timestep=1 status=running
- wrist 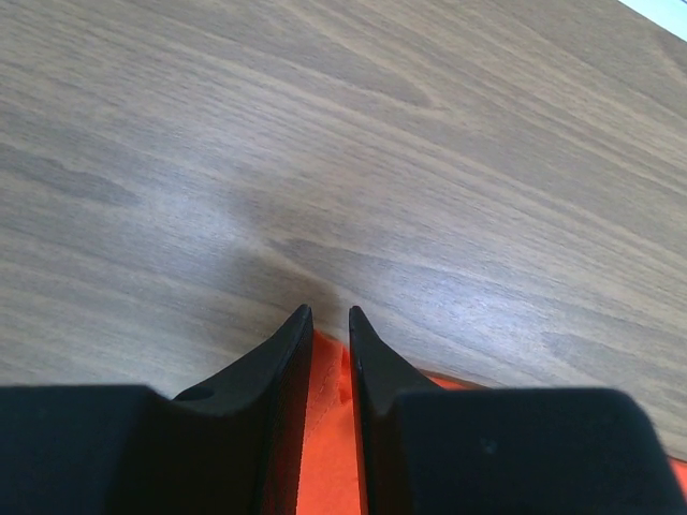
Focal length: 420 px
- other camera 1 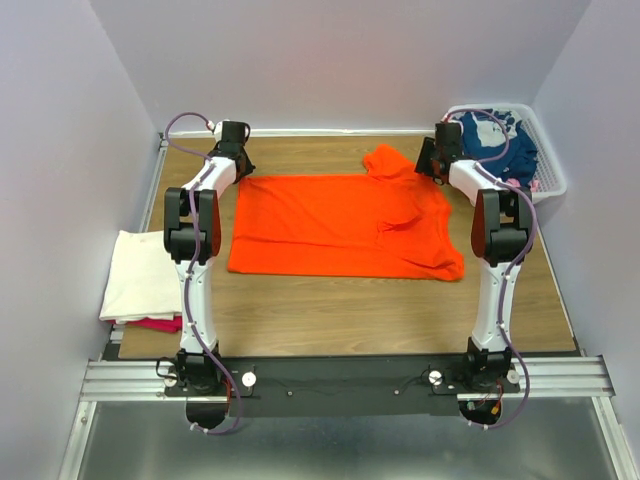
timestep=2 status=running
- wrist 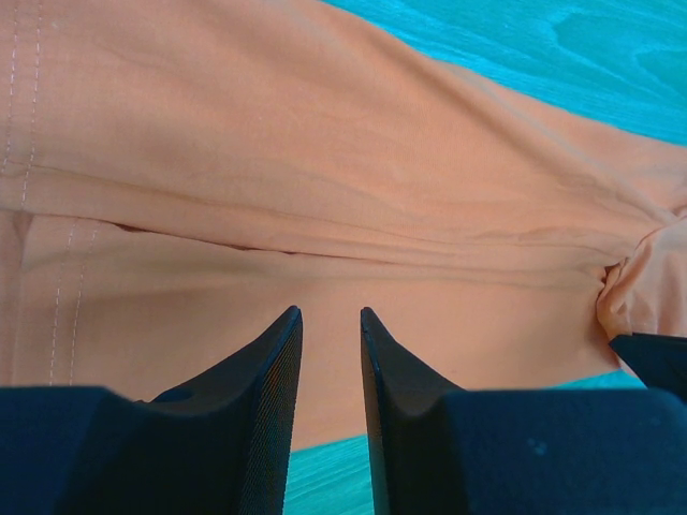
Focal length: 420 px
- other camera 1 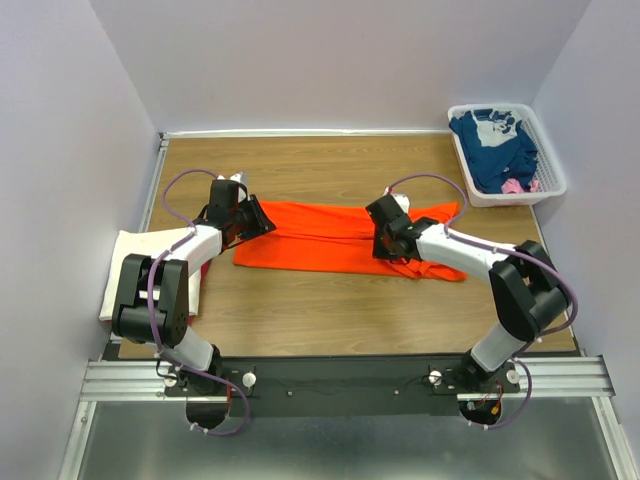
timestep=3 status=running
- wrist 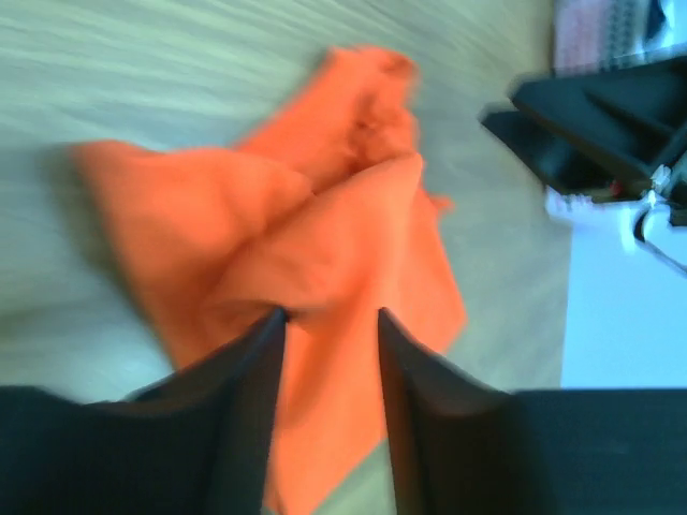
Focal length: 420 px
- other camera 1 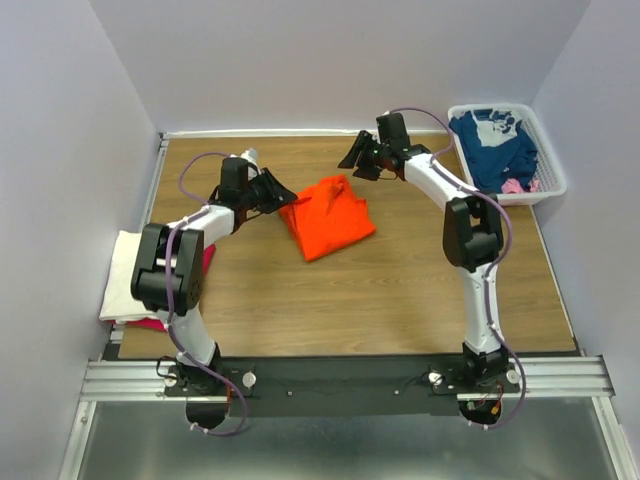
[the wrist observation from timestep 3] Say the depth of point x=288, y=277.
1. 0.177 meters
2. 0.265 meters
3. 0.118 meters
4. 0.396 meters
1
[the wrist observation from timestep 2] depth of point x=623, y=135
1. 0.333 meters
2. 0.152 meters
1
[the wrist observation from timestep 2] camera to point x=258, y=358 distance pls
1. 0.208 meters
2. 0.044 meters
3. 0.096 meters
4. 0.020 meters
3
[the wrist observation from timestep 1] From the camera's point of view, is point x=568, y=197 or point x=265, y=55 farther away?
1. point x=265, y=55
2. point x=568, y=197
2
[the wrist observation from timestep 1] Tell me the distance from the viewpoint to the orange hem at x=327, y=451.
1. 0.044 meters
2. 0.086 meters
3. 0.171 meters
3
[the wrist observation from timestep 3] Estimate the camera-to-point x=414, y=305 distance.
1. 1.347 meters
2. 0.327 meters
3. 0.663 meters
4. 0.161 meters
2
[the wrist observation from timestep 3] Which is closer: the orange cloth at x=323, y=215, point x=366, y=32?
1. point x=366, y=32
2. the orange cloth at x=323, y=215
2
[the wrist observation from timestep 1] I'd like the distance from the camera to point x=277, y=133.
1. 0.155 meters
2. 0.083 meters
1
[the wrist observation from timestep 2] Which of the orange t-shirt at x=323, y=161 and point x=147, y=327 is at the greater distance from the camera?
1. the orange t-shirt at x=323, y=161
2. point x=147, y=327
1
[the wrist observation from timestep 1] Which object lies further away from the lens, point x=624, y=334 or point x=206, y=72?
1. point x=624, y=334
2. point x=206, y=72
1
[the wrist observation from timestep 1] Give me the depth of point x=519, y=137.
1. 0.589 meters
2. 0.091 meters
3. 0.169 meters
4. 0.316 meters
3
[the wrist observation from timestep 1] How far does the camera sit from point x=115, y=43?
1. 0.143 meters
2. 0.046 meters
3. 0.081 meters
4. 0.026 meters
1
